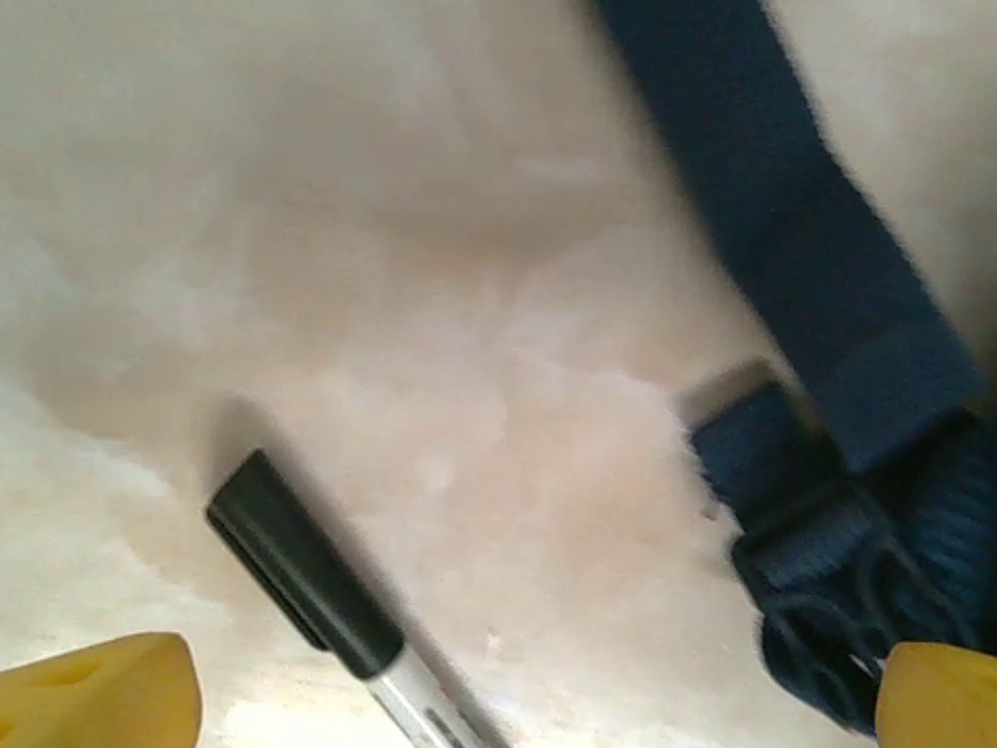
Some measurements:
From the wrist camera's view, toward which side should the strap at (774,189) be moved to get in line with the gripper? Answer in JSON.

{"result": "left"}

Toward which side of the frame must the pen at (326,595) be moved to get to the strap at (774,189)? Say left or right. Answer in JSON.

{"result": "right"}

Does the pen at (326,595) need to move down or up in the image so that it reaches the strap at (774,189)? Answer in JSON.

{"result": "up"}

